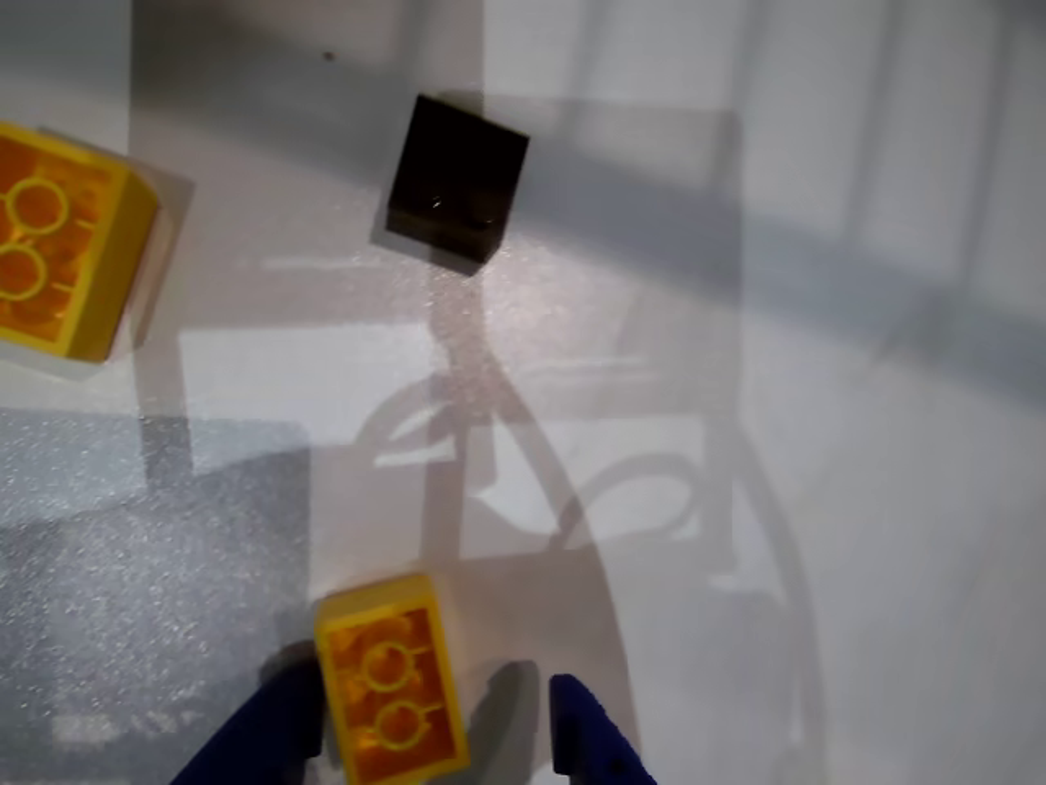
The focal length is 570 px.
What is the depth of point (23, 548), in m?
0.087
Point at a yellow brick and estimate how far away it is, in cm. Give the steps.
Location: (389, 679)
Endpoints: (328, 697), (449, 672)
Span in the image = √((449 - 328)² + (697 - 672)²) = 124 px
True span ≈ 1.8 cm
Distance = focal length · true span / span in the image = 570 · 1.8 / 124 = 8.3 cm
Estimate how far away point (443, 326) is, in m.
0.098
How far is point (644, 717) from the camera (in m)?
0.108
